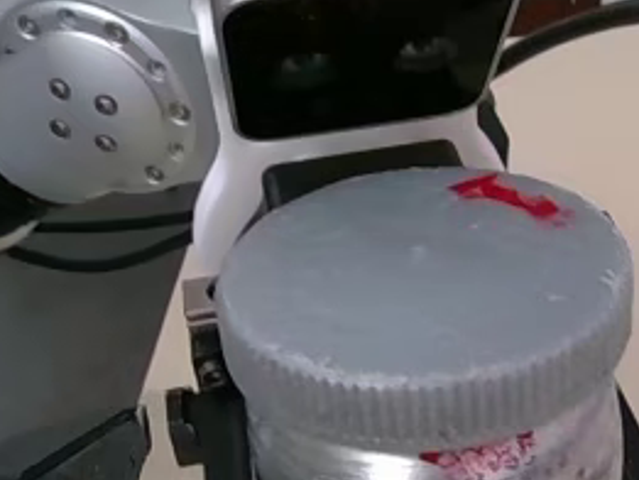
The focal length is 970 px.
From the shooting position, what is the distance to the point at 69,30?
23.3cm

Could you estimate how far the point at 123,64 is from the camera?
23.3 cm

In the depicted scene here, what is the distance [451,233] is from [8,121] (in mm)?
172

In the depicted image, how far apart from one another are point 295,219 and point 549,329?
0.040 meters

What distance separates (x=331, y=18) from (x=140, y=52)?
0.383 feet

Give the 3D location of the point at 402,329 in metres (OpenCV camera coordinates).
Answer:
(0.008, 0.009, 0.093)

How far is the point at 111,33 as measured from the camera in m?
0.231

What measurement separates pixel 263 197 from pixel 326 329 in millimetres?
69

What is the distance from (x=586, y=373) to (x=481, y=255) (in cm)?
1.9

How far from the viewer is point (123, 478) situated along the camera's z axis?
8.9 centimetres

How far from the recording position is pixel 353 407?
0.291 ft

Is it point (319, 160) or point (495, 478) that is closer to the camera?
point (495, 478)

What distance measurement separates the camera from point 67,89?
0.244m

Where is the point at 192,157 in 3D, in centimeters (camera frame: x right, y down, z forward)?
(-3.1, -2.0, 24.7)

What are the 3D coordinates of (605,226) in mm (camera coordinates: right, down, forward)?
(32, -2, 107)

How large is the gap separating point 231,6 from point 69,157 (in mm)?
145

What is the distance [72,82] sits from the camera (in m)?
0.239

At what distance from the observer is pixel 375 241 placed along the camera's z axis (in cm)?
11.1

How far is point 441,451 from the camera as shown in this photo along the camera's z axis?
0.295 ft
